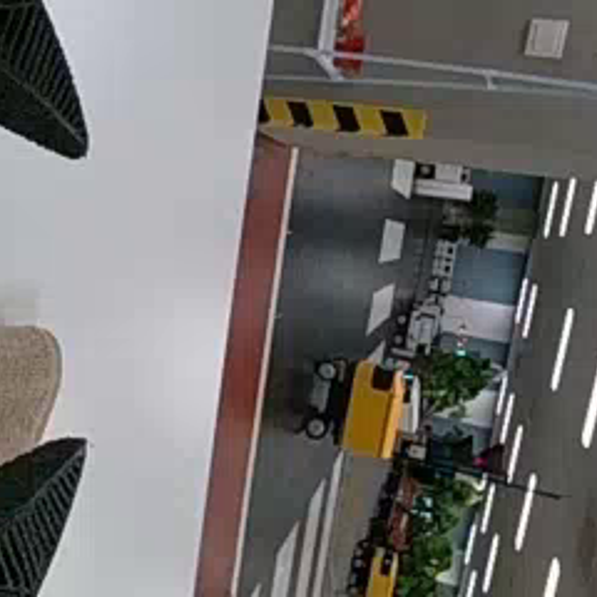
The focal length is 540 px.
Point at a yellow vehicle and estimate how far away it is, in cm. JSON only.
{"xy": [359, 389], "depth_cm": 436.9}
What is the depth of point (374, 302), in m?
7.009
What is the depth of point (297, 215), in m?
3.593
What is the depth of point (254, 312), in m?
3.229
